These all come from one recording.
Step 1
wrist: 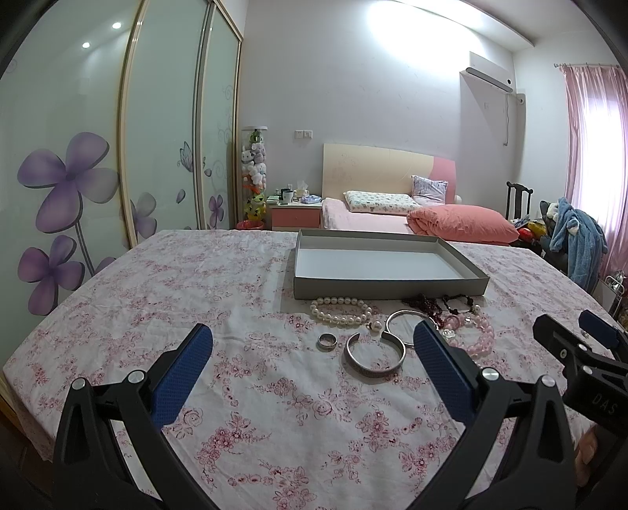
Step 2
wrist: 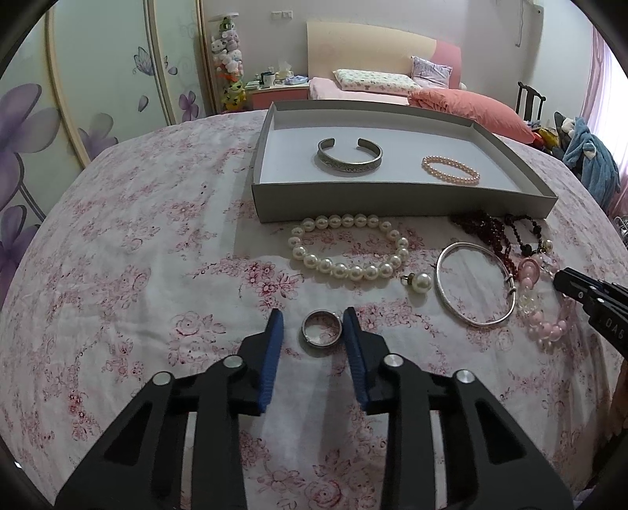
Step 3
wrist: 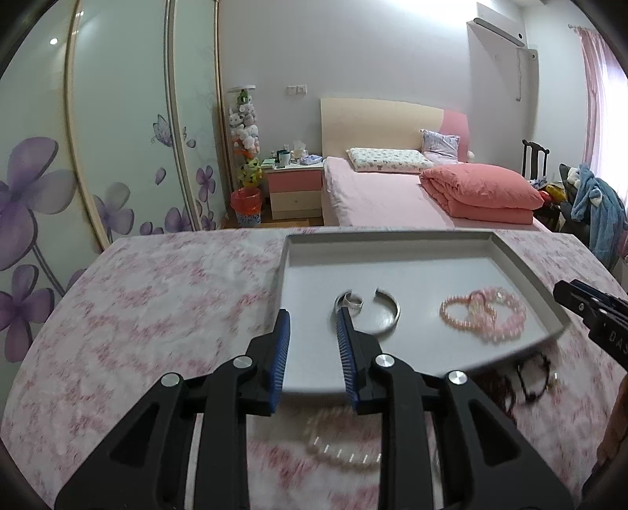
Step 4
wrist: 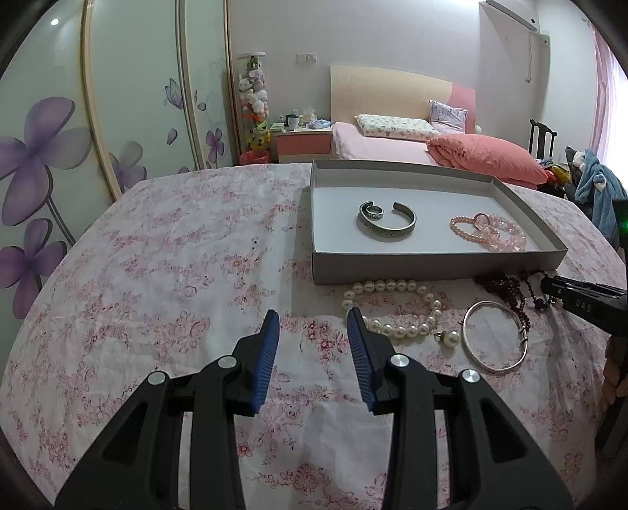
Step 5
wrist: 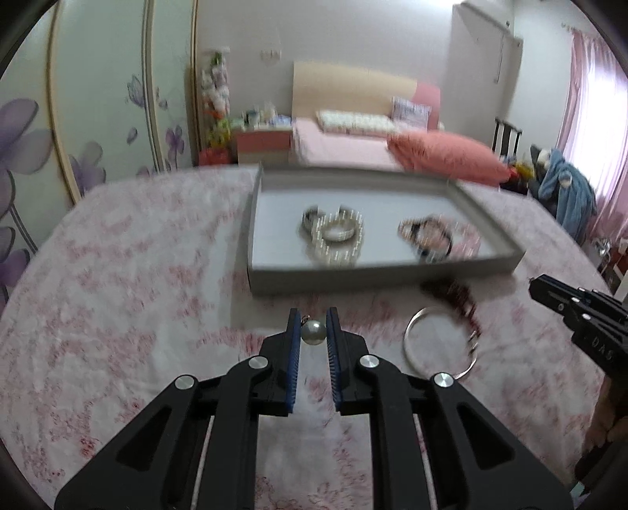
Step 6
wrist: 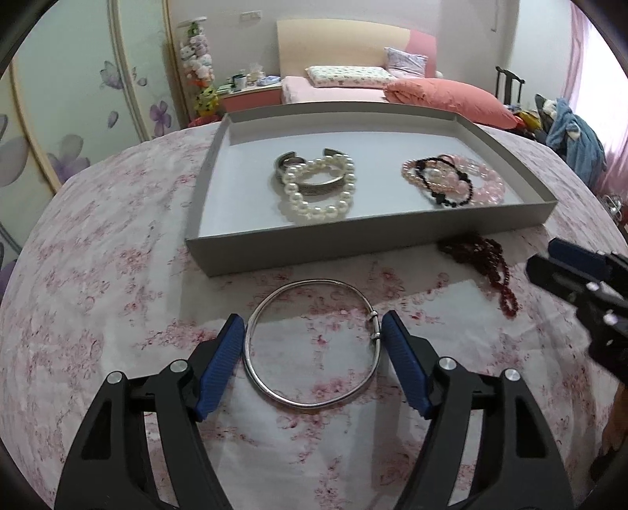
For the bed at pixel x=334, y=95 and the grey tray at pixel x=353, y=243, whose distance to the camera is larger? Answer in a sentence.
Looking at the bed at pixel x=334, y=95 and the grey tray at pixel x=353, y=243, the one further back is the bed.

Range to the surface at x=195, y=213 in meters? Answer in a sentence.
The surface at x=195, y=213 appears at a camera distance of 0.14 m.

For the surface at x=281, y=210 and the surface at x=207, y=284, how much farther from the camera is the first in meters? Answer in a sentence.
The range offset of the surface at x=281, y=210 beyond the surface at x=207, y=284 is 0.04 m.

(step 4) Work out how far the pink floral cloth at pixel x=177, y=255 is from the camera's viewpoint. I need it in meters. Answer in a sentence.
The range from the camera to the pink floral cloth at pixel x=177, y=255 is 0.23 m.

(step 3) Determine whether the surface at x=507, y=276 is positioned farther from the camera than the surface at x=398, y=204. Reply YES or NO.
NO

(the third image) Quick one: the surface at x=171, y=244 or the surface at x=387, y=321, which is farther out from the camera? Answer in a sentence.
Given the surface at x=387, y=321 and the surface at x=171, y=244, the farther one from the lens is the surface at x=171, y=244.

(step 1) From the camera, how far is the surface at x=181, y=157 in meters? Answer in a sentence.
The range from the camera to the surface at x=181, y=157 is 1.26 m.

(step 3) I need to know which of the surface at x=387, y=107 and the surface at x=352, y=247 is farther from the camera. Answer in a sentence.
From the camera's viewpoint, the farther of the surface at x=387, y=107 and the surface at x=352, y=247 is the surface at x=387, y=107.

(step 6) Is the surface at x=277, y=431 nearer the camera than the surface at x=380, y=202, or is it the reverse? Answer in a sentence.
Of the surface at x=277, y=431 and the surface at x=380, y=202, nearest the camera position is the surface at x=277, y=431.

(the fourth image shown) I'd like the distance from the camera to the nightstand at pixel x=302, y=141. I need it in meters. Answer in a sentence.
Relative to the camera, the nightstand at pixel x=302, y=141 sits at a depth of 1.82 m.

